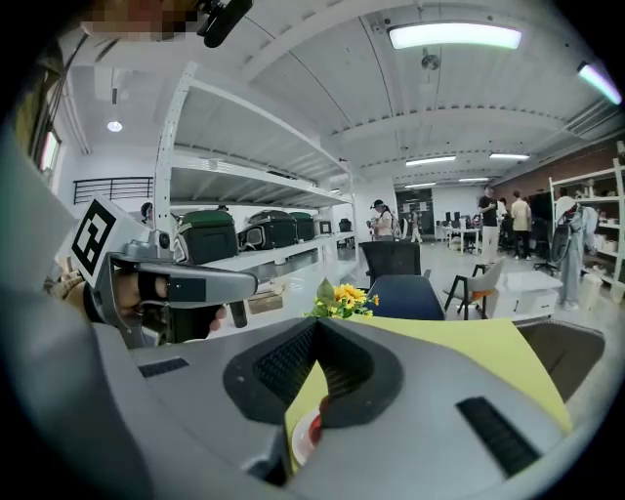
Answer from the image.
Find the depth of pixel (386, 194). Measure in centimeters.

Approximately 506 centimeters.

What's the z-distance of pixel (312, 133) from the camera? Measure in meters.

Approximately 2.07 meters.

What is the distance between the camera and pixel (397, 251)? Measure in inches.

Approximately 41 inches.

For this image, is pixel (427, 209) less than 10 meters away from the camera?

Yes.

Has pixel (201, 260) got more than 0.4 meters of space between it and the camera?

Yes.

